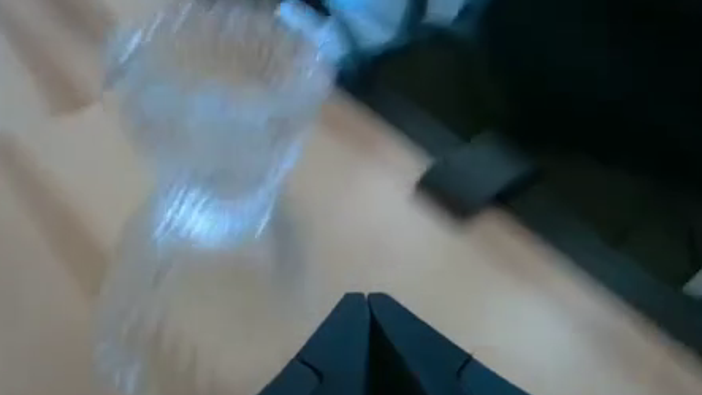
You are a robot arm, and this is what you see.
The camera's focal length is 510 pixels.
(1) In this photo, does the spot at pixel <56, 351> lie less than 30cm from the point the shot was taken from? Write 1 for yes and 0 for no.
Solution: 1
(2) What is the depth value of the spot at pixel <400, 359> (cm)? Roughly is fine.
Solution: I'd estimate 8cm.
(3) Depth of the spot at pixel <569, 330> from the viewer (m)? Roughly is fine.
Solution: The spot at pixel <569, 330> sits about 0.17m away.
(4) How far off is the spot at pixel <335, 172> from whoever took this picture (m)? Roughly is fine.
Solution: The depth is 0.20m.
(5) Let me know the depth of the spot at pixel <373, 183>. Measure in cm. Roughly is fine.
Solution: Approximately 20cm.
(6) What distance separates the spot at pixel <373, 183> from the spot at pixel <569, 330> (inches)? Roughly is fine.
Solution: ~3in
